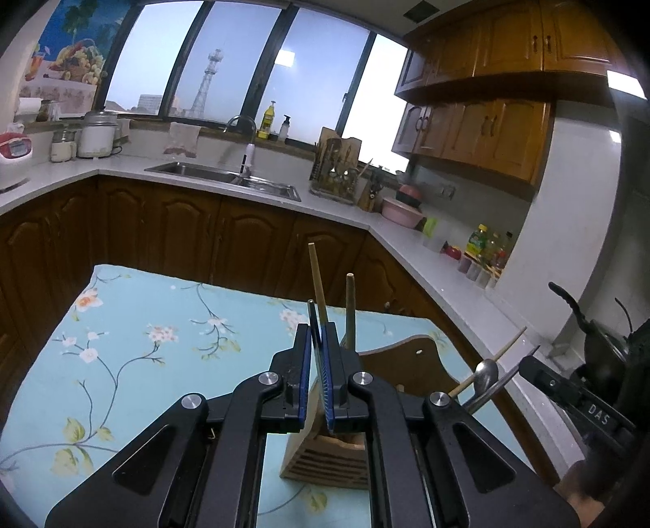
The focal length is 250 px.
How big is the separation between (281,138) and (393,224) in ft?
2.966

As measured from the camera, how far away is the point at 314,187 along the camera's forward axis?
1459 millimetres

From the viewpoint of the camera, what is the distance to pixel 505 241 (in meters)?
0.920

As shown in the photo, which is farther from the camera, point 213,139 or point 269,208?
point 213,139

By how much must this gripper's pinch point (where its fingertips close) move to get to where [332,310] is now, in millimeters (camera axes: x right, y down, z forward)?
(41, 56, 385)

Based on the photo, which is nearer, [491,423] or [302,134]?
[491,423]

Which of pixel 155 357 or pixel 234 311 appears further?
pixel 234 311

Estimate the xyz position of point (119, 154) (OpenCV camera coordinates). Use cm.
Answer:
(-135.3, -78.9, 123.2)

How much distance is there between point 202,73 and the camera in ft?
4.159

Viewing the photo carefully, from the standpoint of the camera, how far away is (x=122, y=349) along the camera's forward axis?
25.6 centimetres

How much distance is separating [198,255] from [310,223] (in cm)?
56.3

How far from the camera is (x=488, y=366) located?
0.176 metres

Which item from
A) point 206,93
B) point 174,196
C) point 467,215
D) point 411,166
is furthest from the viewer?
point 411,166

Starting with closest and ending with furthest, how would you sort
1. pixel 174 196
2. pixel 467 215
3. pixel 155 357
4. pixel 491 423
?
pixel 155 357 → pixel 491 423 → pixel 174 196 → pixel 467 215

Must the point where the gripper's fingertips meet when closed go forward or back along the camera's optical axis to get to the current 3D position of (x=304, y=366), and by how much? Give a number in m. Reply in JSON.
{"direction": "back", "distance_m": 0.048}

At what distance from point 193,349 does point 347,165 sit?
1360 millimetres

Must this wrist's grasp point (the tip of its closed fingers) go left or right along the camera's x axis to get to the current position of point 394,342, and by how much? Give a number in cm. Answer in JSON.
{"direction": "right", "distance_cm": 16.6}

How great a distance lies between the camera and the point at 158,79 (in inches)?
46.82

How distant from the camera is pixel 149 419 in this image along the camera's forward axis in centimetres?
19.5

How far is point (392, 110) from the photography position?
5.176 feet

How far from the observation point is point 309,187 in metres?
1.589

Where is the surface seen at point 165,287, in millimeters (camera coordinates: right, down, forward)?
(-270, 37, 402)

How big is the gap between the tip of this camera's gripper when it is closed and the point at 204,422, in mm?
81

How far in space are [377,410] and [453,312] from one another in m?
0.644

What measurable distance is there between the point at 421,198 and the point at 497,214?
603mm

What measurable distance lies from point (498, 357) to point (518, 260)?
746 mm

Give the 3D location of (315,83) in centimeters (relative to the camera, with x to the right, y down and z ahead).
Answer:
(1.7, -131.1, 145.2)
